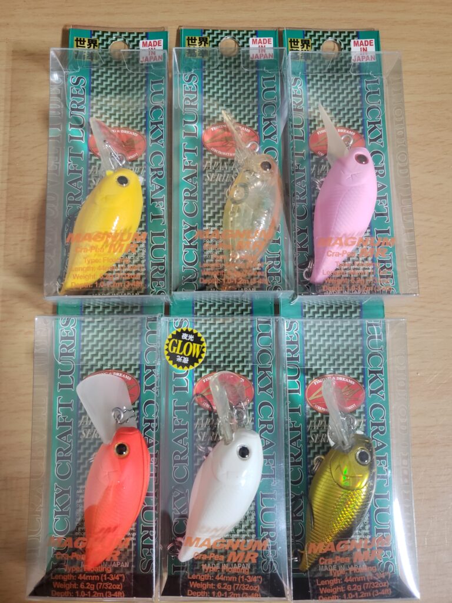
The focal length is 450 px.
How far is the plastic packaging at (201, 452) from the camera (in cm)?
13.6
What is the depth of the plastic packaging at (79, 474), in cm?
13.6
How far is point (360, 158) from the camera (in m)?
0.139
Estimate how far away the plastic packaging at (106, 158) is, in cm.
14.3
